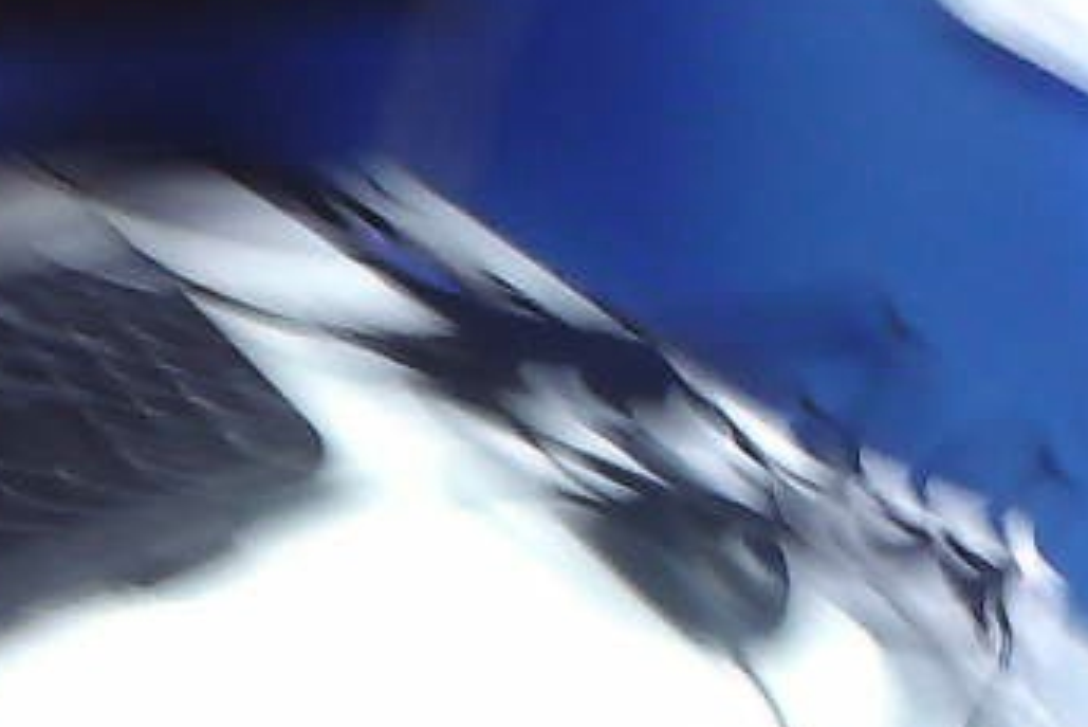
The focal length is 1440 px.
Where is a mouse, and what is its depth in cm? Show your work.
Position in the image: (699, 557)
Endpoints: (638, 492), (777, 631)
Span in the image = sqrt((777 - 638)**2 + (631 - 492)**2) = 197 px
True span ~ 7.7 cm
Depth = focal length * true span / span in the image = 1440 * 7.7 / 197 = 56.3 cm
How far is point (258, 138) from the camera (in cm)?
81.3
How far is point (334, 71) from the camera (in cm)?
83.1
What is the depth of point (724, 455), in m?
0.68
